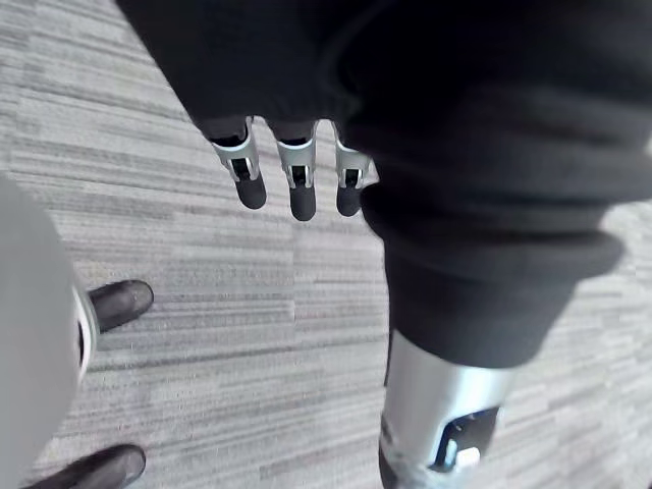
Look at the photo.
I need the actual distance from point column 344, row 361 to point column 290, row 378, not the on-screen one.
Answer: My estimate is 13.2 centimeters.
distance from camera to point column 225, row 218?
Answer: I'd estimate 61.0 centimeters.
Which is the closer of the two, point column 290, row 378 or point column 56, row 179?
Answer: Point column 56, row 179 is the nearer one.
Of point column 167, row 201 and point column 299, row 333, which has the smaller depth?
Answer: Point column 167, row 201 is nearer.
Distance of point column 49, row 53 from the lens?
Answer: I'd estimate 50.7 centimeters.
